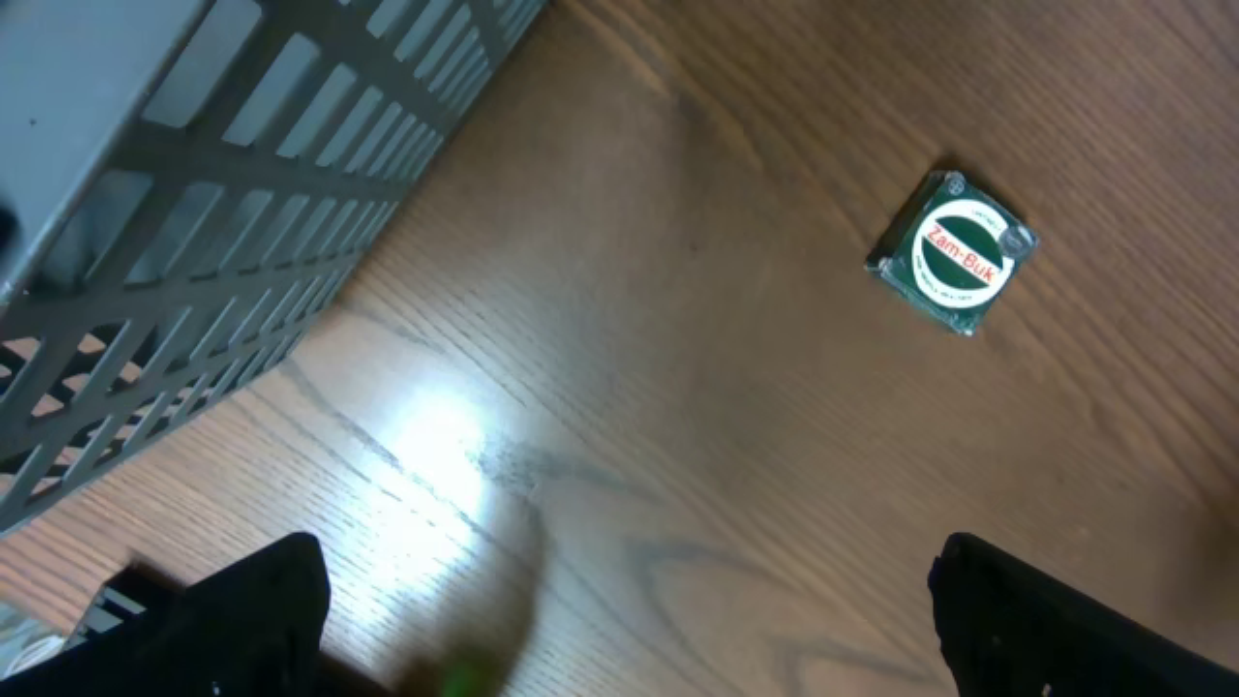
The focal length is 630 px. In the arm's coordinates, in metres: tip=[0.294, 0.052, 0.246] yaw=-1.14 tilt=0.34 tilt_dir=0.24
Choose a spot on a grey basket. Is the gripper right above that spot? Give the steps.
Grey basket: pixel (179, 262)
Going straight down, the gripper lands at: (590, 353)
Gap right in the picture ≈ -0.100 m
Gap up in the picture ≈ 0.047 m
Picture right, in the arm's axes = (cos(yaw), sin(yaw)) = (cos(-1.14), sin(-1.14)) = (0.418, -0.909)
Picture up, in the arm's axes = (-sin(yaw), cos(yaw)) = (0.909, 0.418)
Move = gap right · picture right + gap up · picture up = -0.100 · (0.418, -0.909) + 0.047 · (0.909, 0.418) = (0.001, 0.111) m
Target = tip + move = (0.294, 0.052) + (0.001, 0.111) = (0.295, 0.163) m
Distance to move = √(0.001² + 0.111²) = 0.111 m
Lined up (within 0.02 m)? 0.111 ≥ 0.02, so no
